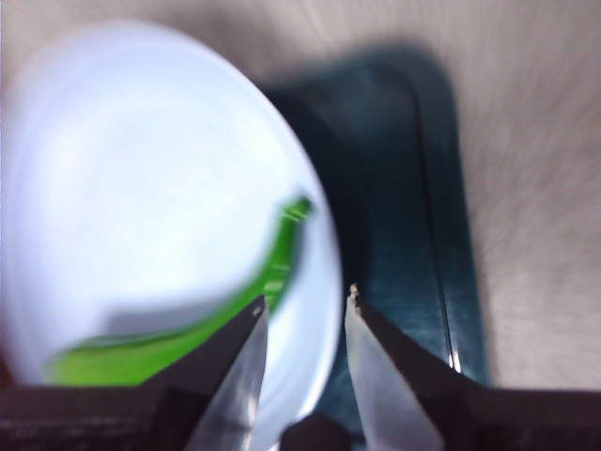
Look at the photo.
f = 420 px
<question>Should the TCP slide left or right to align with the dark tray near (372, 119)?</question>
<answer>right</answer>
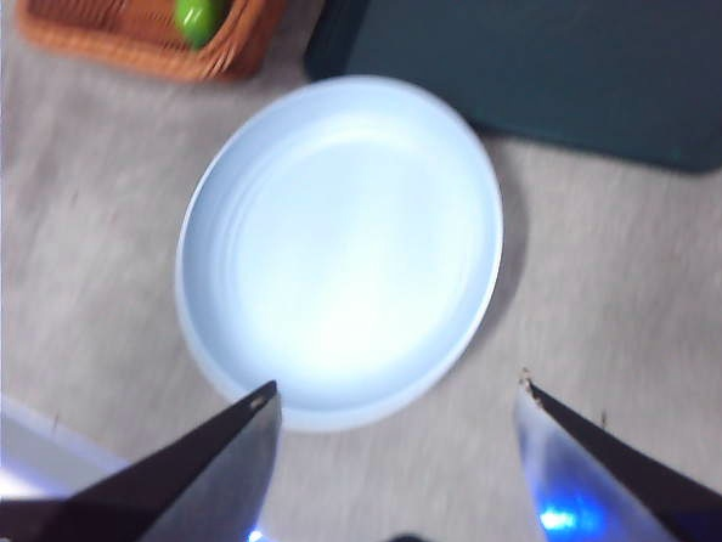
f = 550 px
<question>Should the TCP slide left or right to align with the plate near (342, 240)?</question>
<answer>left</answer>
